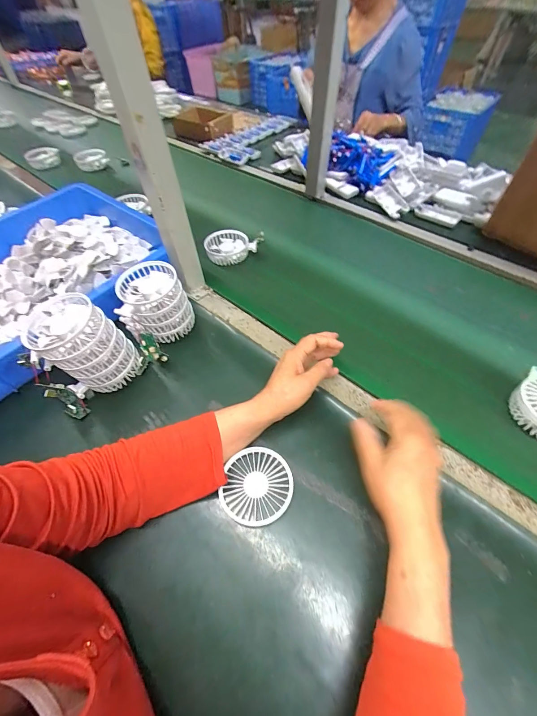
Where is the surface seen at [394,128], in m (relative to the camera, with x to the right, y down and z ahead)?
(0.427, -0.778, 1.022)

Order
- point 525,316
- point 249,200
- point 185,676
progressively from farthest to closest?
point 249,200, point 525,316, point 185,676

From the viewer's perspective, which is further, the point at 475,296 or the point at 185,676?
the point at 475,296

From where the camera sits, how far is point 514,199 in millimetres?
558

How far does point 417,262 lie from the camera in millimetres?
619

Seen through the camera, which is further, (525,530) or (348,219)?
(348,219)

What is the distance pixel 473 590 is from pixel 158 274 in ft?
1.895

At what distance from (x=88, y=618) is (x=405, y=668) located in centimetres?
25.6

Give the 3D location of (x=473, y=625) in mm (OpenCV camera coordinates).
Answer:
(201, 263, 296)

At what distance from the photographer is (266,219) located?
79.6 cm

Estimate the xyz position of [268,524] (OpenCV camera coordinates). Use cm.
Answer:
(0.0, 19.5, 35.3)

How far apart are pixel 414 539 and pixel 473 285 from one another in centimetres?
51.4

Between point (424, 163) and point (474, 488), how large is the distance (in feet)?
2.492

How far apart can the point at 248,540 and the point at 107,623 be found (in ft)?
0.478

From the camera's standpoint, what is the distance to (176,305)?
49.3cm

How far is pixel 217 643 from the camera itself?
0.971ft

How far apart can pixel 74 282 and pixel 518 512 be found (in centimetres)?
70.0

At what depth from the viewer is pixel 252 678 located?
0.280 m

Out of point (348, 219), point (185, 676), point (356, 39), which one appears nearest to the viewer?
point (185, 676)

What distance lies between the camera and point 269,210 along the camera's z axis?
0.806 metres

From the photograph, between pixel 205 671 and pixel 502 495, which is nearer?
pixel 205 671

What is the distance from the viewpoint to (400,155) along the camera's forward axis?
777 millimetres

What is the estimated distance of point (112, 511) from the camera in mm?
325
